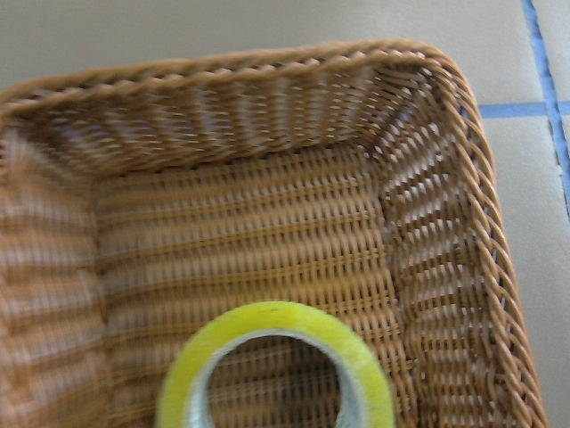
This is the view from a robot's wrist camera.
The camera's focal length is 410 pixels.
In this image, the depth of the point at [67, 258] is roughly 222 mm.
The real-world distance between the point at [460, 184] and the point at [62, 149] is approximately 208 mm.
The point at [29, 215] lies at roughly 207 mm from the camera.
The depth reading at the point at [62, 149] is 221 mm.
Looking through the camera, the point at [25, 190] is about 206 mm away.
